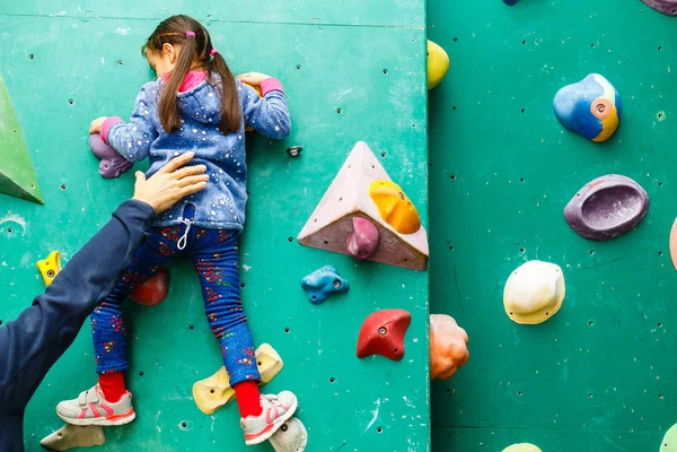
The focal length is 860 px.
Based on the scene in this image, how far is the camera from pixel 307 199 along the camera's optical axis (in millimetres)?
2709

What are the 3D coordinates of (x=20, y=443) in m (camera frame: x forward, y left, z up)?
(2.15, 0.80, -0.55)

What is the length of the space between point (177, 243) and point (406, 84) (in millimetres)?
922

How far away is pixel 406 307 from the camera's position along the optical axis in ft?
8.66

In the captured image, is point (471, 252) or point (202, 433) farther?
point (471, 252)

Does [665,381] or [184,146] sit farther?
[665,381]

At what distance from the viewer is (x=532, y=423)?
9.91ft

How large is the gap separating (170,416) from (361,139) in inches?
41.0

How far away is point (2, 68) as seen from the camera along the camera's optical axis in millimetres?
2783

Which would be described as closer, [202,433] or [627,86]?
[202,433]

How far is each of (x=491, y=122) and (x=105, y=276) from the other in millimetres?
1608

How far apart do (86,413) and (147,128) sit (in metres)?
0.85

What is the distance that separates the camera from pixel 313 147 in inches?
108

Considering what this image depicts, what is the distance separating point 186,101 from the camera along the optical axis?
2.44m

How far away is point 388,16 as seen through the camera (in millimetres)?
2848

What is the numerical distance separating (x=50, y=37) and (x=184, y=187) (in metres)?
0.82

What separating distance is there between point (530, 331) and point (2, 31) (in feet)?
6.75

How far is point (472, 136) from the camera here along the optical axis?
313cm

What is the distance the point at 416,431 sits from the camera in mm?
2570

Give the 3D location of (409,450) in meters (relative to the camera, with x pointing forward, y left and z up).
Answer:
(2.56, -0.21, -0.67)

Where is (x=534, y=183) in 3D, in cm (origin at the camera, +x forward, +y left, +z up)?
(310, -71, 15)
